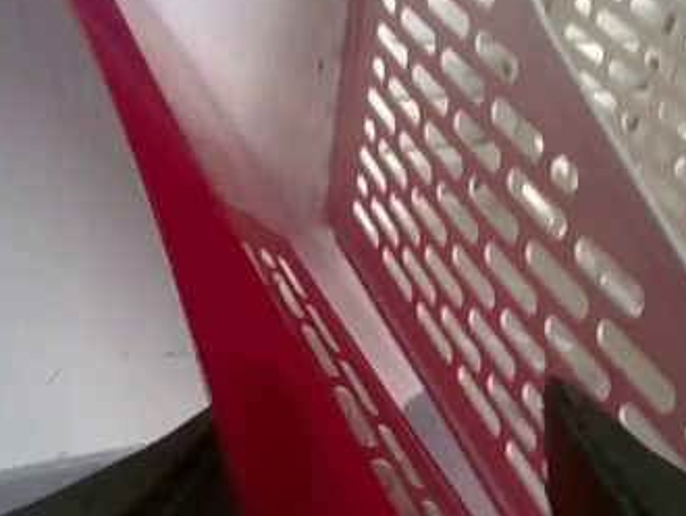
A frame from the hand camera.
which is deeper point [337, 28] or point [472, 350]
1) point [337, 28]
2) point [472, 350]
1

which is deeper point [472, 442] or point [364, 209]
1) point [472, 442]
2) point [364, 209]
2

which is deeper point [61, 483] or point [393, 148]
1) point [393, 148]
2) point [61, 483]
2

Is it more than 12 cm from the camera to point [680, 462]?
1) Yes
2) No
1

How far is it from point [680, 462] over to point [472, 442]?
1) 4.3 cm
2) 6.4 cm
3) 9.7 cm
3

Estimate how far point [472, 350] lies from point [61, 483] in the physical scene.
1) 24.6 cm
2) 41.8 cm
1

